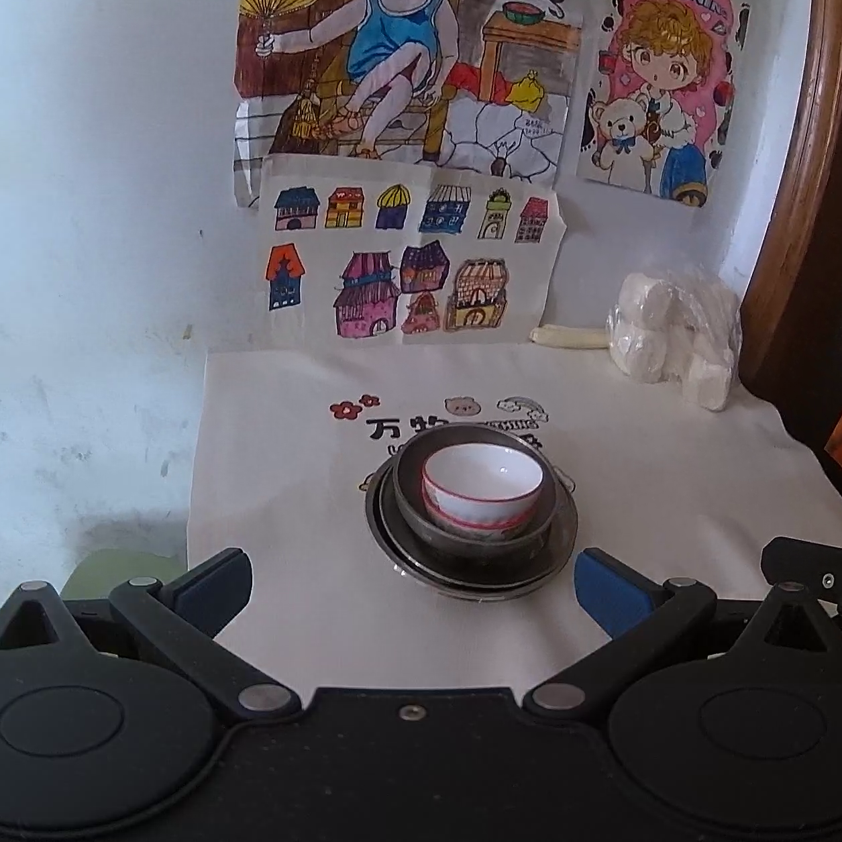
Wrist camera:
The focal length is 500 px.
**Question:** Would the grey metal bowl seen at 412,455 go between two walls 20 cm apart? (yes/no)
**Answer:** Yes

